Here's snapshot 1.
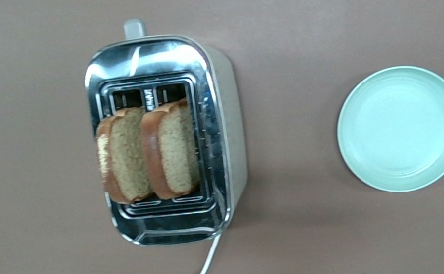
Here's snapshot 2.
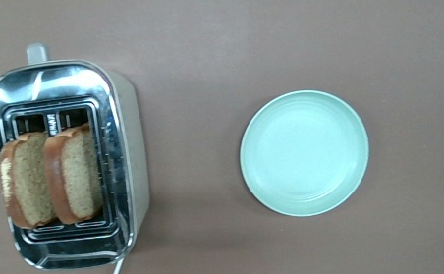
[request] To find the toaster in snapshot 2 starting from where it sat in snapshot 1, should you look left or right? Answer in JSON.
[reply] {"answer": "left"}
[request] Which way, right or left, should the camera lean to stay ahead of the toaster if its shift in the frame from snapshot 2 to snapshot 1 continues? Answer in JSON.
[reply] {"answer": "right"}
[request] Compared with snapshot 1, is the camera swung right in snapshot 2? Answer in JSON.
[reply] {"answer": "yes"}
